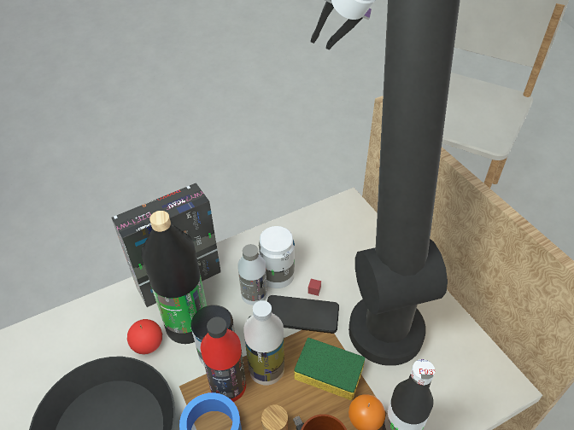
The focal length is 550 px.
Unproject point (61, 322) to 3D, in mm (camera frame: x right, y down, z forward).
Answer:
(-449, 215, 1076)

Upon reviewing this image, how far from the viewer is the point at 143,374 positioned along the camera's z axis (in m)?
0.972

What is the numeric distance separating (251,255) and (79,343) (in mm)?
379

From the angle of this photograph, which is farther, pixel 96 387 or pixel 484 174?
pixel 484 174

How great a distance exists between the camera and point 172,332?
1.019m

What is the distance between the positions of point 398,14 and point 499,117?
59.98 inches

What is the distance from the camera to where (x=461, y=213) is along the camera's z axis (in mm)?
1054

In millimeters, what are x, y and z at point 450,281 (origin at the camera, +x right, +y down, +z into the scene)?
(349, 143, 1175)

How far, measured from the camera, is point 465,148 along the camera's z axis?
1.918 metres

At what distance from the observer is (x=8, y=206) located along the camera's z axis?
93.28 inches

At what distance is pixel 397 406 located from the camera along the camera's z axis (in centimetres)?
81.2

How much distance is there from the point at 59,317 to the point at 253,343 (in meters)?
0.449

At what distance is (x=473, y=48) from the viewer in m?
2.089

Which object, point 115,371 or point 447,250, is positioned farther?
point 447,250

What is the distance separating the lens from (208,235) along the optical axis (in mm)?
1059

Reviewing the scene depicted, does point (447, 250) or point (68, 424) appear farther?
point (447, 250)

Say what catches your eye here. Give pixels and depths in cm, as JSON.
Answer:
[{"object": "cylinder", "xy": [274, 418], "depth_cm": 90.2}, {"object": "bottle", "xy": [173, 276], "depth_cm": 88.8}, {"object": "sponge", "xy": [329, 368], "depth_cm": 96.7}]

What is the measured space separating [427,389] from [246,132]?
2073 millimetres
